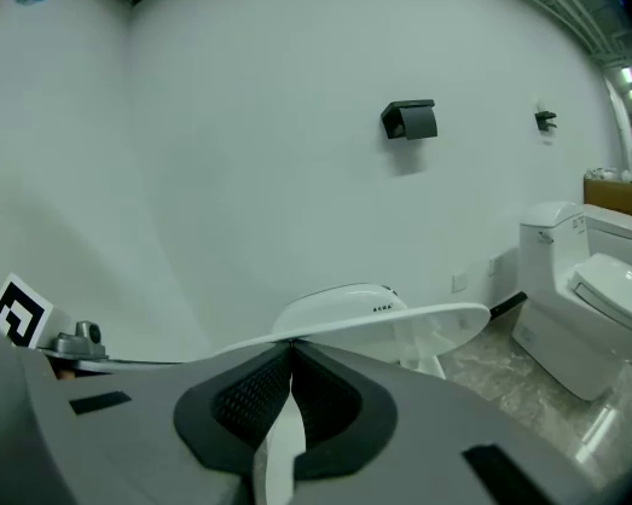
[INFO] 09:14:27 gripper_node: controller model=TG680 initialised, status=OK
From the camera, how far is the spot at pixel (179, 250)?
about 68.9 cm

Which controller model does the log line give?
TG680

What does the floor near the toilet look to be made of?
It looks like polished stone or marble-effect tile.

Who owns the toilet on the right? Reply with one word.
Unknown

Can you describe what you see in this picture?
My wrist camera shows a bathroom-like space with a white toilet on the right, black fittings on a pale wall, other white fixtures, and a grey and black gripper in the foreground.

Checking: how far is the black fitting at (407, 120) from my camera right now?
about 49.6 cm

